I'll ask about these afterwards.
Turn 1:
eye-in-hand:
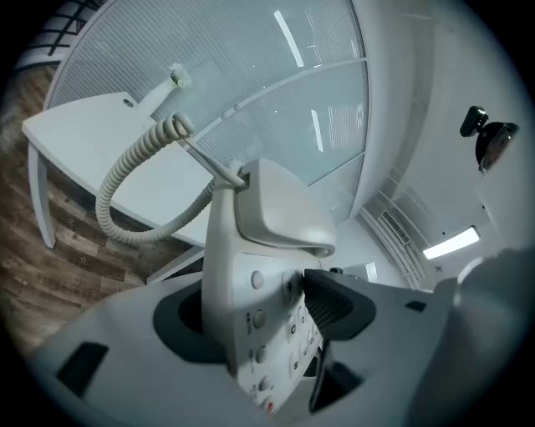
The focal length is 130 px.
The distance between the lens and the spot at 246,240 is 58 mm.
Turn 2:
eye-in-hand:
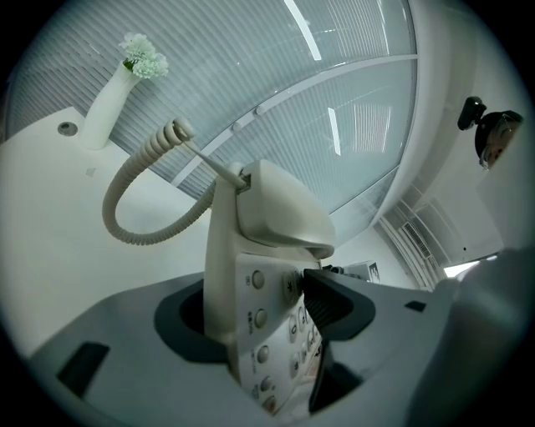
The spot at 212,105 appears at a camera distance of 303 mm.
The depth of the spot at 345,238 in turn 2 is 2231 mm.
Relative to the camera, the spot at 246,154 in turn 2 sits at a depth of 475 mm.
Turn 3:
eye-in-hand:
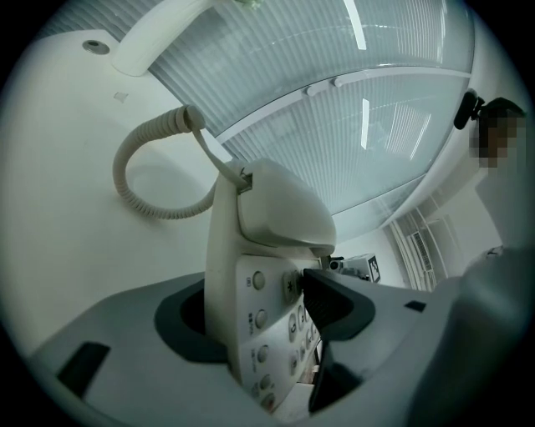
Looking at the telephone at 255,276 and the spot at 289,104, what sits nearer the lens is the telephone at 255,276.
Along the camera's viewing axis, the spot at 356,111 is 347 mm out.
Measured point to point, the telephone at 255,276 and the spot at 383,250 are 3564 mm apart.
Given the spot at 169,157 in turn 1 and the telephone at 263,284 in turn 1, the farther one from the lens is the spot at 169,157 in turn 1.
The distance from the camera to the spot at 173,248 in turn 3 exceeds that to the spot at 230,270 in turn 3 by 105 mm.
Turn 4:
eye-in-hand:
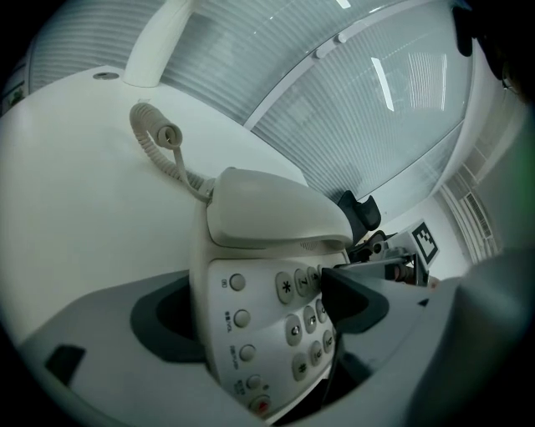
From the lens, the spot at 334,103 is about 336 mm away.
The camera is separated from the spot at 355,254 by 1094 mm.
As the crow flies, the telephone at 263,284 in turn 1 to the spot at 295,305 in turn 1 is 43 mm.
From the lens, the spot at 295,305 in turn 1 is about 79 mm away.
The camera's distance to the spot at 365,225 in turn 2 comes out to 2214 mm.
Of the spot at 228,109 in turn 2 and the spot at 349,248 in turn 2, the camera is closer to the spot at 228,109 in turn 2.
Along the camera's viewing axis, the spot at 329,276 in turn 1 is 69 mm out.
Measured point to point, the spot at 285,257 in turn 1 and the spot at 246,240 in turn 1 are 35 mm apart.
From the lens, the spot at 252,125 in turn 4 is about 369 mm away.
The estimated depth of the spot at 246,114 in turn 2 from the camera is 358 mm.
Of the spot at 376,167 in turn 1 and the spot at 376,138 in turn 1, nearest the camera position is the spot at 376,138 in turn 1.
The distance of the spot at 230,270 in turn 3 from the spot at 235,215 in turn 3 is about 25 mm.
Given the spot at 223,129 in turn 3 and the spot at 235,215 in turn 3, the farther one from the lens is the spot at 223,129 in turn 3.
